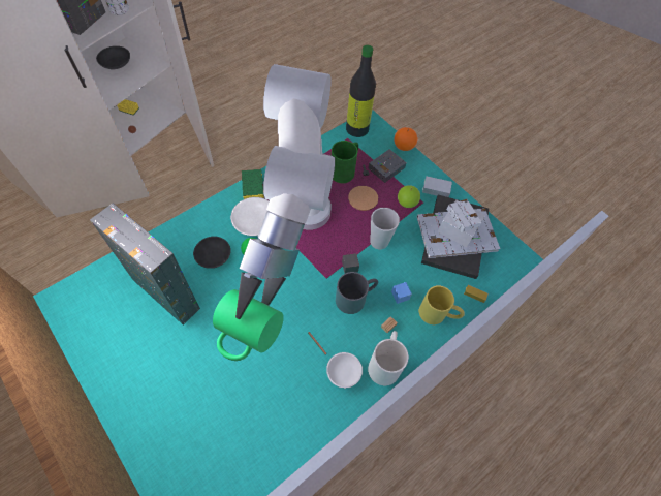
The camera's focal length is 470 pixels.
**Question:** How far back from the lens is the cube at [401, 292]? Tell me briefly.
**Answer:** The camera is 1.20 meters from the cube at [401, 292].

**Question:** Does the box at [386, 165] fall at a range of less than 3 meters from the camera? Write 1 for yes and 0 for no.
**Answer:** 1

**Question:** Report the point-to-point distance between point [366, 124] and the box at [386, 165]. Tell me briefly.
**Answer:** Roughly 0.16 meters.

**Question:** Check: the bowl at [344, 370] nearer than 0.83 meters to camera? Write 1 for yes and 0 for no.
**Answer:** 0

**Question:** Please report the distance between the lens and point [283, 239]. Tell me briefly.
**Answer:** Roughly 0.80 meters.

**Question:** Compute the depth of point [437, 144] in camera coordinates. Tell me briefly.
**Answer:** 2.41 meters, roughly.

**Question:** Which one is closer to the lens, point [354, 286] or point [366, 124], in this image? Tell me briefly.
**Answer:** Point [354, 286] is closest.

